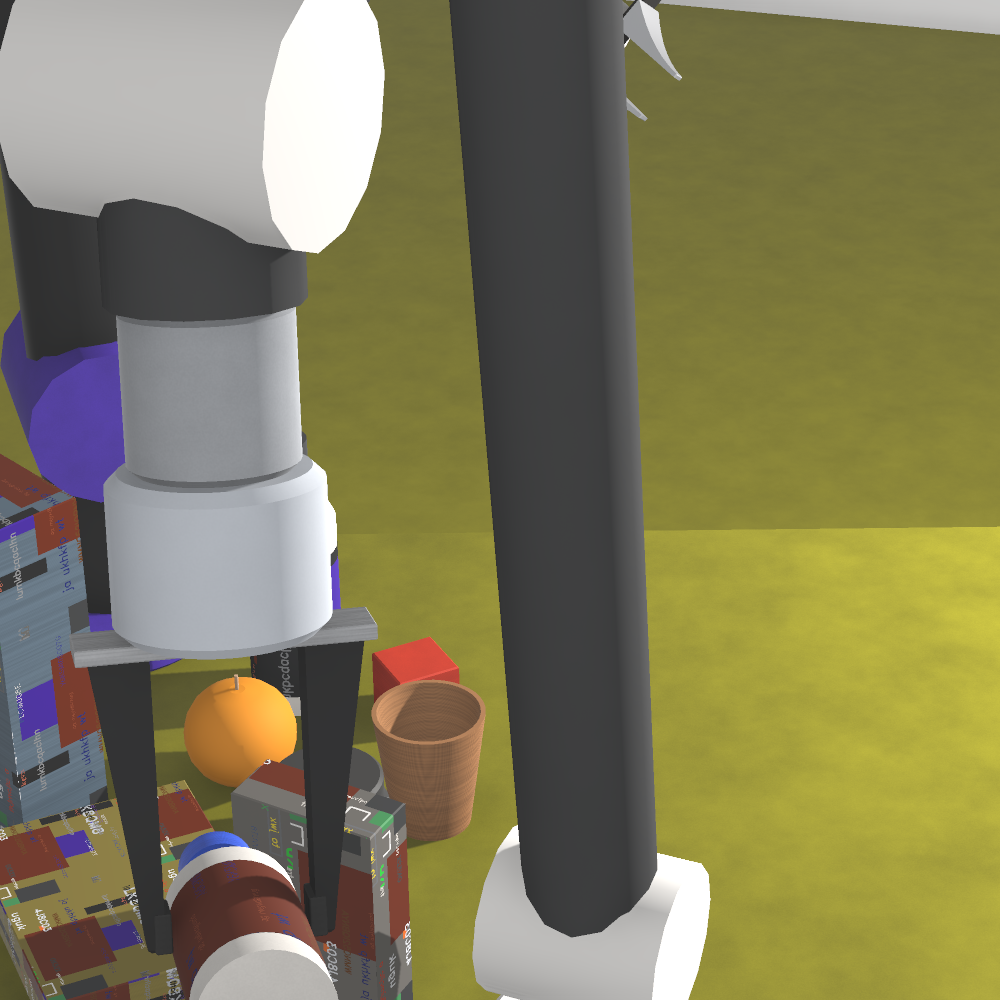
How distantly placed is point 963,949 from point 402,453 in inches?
74.56

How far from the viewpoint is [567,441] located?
3.842ft

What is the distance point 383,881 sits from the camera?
4.599ft

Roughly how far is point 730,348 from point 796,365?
0.328 feet

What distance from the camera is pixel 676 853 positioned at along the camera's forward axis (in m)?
1.628

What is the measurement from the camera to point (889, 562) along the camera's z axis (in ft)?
6.306

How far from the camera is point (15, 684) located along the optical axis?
1576 mm

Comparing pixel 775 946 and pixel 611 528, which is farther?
pixel 775 946

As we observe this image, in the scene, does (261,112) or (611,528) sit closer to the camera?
(261,112)

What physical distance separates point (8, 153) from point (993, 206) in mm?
3276

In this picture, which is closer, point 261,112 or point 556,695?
point 261,112

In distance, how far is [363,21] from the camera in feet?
2.938

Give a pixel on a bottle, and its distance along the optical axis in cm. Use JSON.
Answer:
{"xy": [241, 927], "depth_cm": 92.7}

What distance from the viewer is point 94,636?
3.094ft

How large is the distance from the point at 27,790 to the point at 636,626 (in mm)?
516

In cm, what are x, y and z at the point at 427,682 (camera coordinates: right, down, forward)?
(-4.5, 11.4, 165.1)

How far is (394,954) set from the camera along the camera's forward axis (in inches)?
56.50

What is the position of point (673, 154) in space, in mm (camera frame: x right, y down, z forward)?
(275, -548, 4210)
